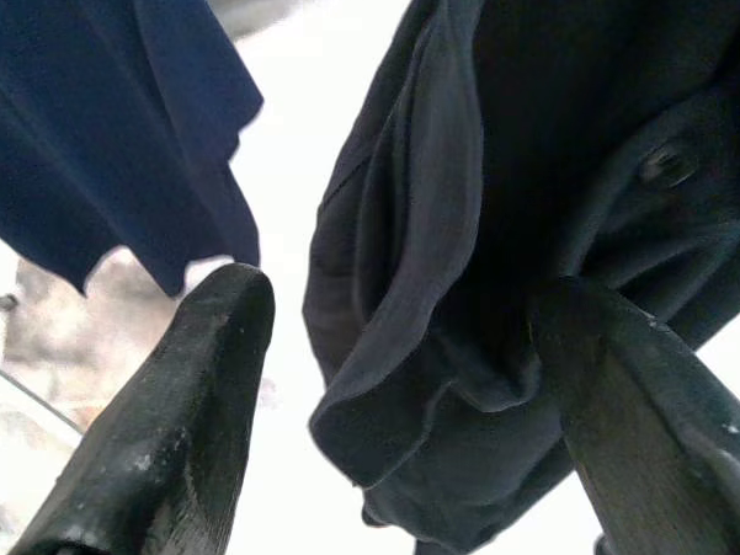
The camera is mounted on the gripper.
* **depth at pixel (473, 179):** 7.8 centimetres.
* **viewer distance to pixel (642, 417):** 6.4 centimetres.
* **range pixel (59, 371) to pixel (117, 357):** 10.3 centimetres.
